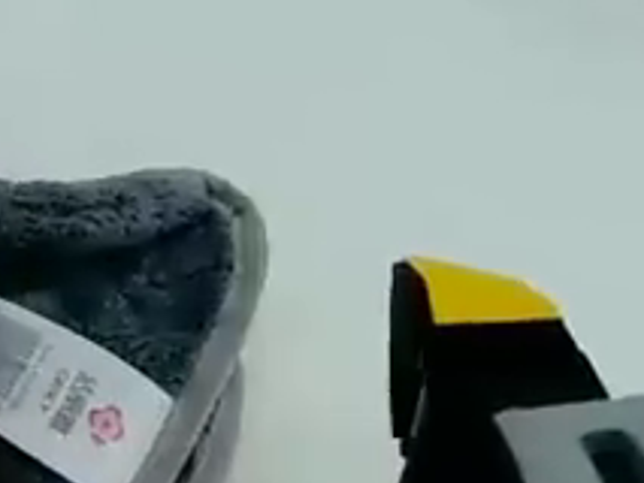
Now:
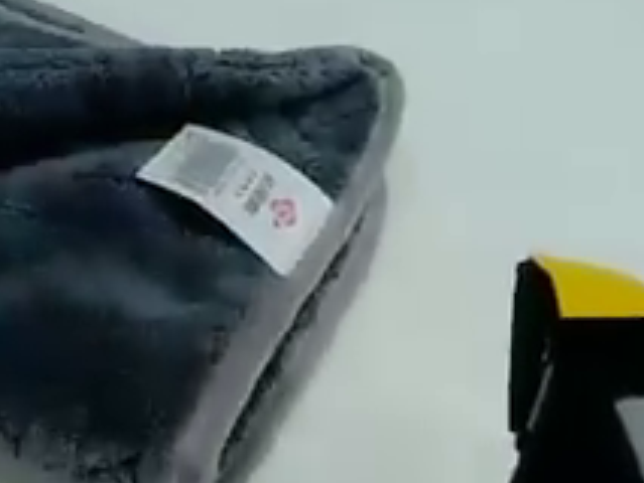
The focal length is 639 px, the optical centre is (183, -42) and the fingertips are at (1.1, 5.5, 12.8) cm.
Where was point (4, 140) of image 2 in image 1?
out of view
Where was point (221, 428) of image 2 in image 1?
out of view
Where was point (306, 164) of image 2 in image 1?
[136, 352]
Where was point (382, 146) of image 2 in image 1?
[238, 320]
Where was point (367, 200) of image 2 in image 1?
[218, 394]
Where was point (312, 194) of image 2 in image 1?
[145, 392]
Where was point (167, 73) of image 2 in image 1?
out of view
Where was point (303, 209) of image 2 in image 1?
[133, 417]
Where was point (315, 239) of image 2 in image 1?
[150, 456]
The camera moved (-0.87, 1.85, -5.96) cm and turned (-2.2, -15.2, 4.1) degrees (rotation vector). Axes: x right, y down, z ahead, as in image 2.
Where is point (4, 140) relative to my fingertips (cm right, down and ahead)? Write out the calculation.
Match in image 1: out of view, so can't triangulate
Estimated depth ~ 17.3 cm
Right of the camera ~ -5.1 cm
Down from the camera ~ 5.2 cm
Offset = (right, down, depth) - fingertips = (-5.1, 5.2, 17.3) - (1.1, 5.5, 12.8) = (-6.2, -0.3, 4.5) cm
If I closed now, would that point be between the fingertips? no
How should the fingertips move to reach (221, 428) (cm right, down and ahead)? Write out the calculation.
Match in image 1: out of view, so can't triangulate
Estimated depth ~ 9.5 cm
Right of the camera ~ 0.7 cm
Down from the camera ~ 8.8 cm
Offset = (right, down, depth) - fingertips = (0.7, 8.8, 9.5) - (1.1, 5.5, 12.8) = (-0.4, 3.3, -3.3) cm
If I closed now, would that point be between the fingertips? no
